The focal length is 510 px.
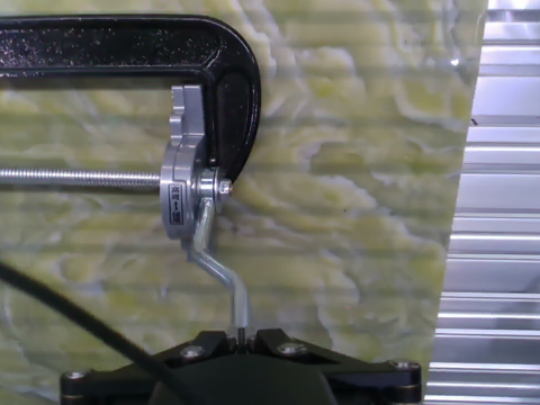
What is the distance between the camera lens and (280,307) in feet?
1.546

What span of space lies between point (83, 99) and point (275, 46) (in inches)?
6.24

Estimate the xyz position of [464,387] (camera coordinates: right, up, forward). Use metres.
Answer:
(0.187, -0.179, 0.503)

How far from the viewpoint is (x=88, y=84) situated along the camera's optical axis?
1.313 feet

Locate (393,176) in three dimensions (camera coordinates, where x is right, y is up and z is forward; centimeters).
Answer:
(10.1, 2.2, 42.3)

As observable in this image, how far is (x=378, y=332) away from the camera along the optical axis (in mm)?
478

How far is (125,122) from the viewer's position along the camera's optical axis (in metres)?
0.410

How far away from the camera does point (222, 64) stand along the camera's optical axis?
1.238 ft

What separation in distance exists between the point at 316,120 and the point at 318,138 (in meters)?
0.015

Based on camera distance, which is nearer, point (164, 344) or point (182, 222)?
point (182, 222)

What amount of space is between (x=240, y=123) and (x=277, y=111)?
0.111 ft

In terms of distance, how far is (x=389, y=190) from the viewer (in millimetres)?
428

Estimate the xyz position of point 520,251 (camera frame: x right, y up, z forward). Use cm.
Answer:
(21.5, -4.2, 45.0)

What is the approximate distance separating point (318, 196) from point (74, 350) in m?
0.282

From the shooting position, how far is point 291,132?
0.411 meters

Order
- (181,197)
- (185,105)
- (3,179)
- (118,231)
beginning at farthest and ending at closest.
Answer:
(118,231) > (3,179) > (185,105) > (181,197)

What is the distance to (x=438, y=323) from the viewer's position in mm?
476

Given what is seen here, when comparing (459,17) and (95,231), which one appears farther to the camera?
(95,231)

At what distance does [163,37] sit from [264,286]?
0.230 meters

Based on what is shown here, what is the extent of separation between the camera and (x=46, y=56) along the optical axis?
379 mm

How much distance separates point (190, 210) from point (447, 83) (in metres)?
0.219

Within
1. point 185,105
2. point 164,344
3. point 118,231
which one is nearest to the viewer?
point 185,105

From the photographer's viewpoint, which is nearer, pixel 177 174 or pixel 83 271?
pixel 177 174
